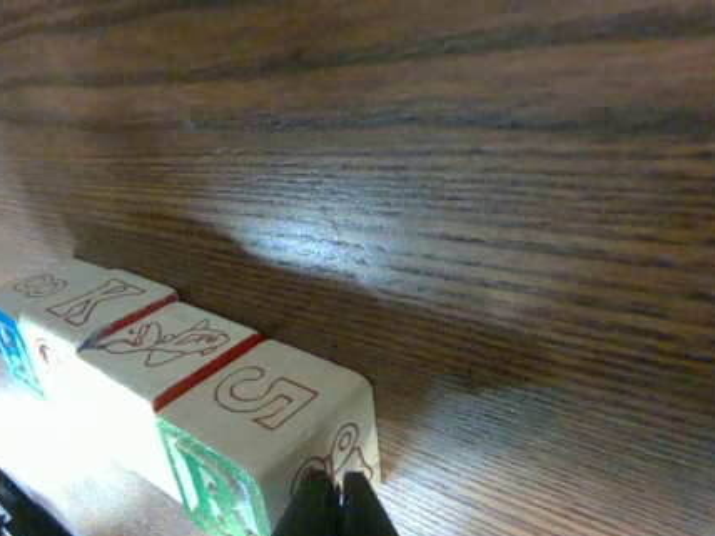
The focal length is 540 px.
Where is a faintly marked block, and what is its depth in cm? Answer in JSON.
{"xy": [273, 419], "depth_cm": 9.7}
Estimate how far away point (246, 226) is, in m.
0.109
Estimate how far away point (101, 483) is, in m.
0.287
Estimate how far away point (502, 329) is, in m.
0.080
